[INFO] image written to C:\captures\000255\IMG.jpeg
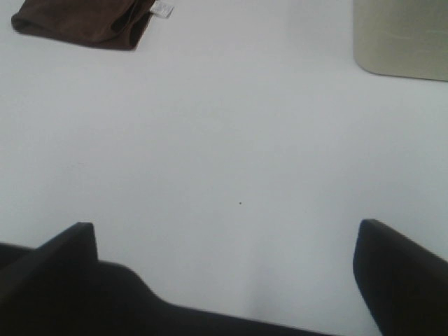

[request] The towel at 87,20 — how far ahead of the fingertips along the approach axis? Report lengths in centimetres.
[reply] 40.1
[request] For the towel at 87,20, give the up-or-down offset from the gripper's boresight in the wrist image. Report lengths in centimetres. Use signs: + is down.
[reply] -7.3
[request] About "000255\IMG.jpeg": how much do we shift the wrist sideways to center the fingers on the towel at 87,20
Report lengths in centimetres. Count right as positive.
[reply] -17.2
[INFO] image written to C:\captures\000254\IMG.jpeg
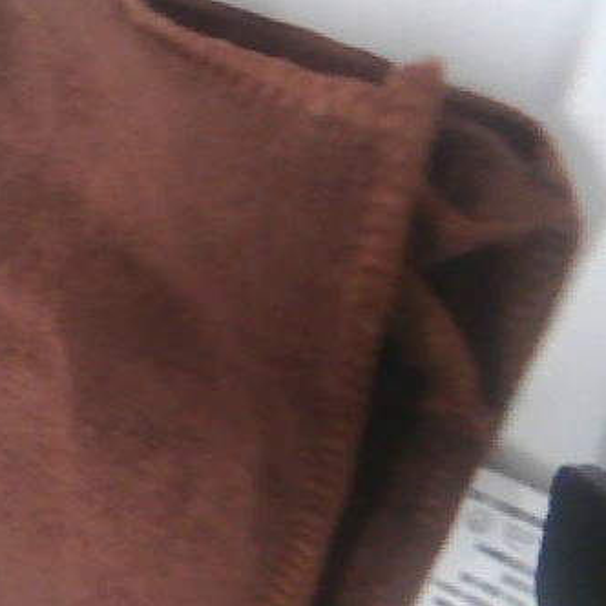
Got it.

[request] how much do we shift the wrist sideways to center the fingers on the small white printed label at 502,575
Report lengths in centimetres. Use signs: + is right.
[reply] 4.9
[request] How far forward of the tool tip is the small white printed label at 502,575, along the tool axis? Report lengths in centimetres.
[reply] 1.9
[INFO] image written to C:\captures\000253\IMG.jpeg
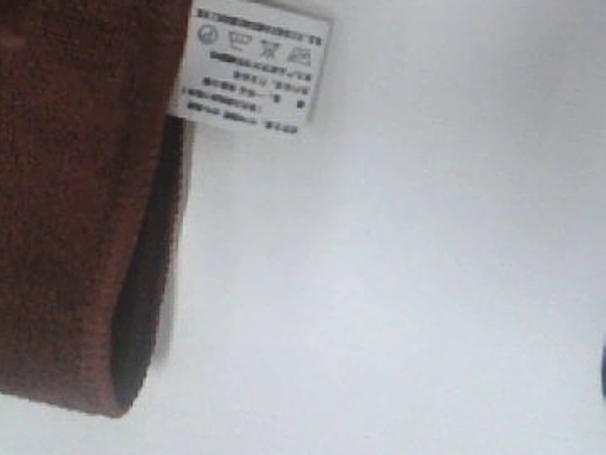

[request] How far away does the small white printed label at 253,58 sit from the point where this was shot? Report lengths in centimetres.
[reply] 16.0
